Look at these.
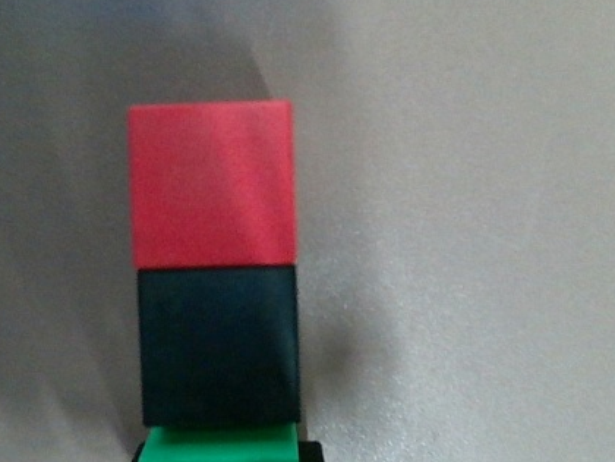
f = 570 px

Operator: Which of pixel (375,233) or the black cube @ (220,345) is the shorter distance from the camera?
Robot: The black cube @ (220,345) is nearer.
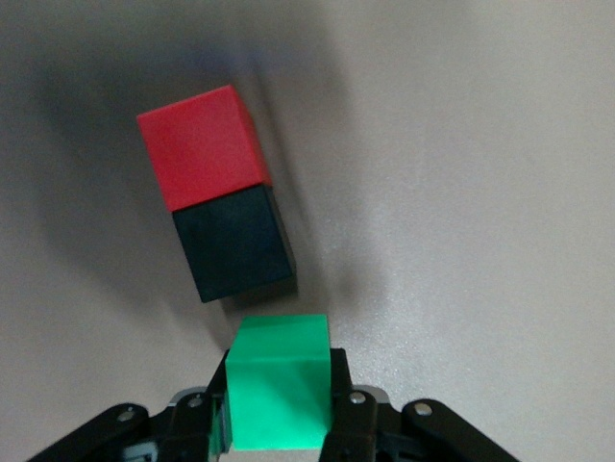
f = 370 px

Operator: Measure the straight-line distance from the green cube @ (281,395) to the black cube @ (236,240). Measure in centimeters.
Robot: 5.3 centimeters or so.
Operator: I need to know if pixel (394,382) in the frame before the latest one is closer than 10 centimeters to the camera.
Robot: No.
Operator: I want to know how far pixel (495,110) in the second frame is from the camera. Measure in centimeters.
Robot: 16.3 centimeters or so.
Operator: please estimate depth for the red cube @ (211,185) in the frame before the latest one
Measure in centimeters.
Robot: 11.6 centimeters from the camera.
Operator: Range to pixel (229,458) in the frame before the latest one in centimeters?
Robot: 11.3 centimeters.
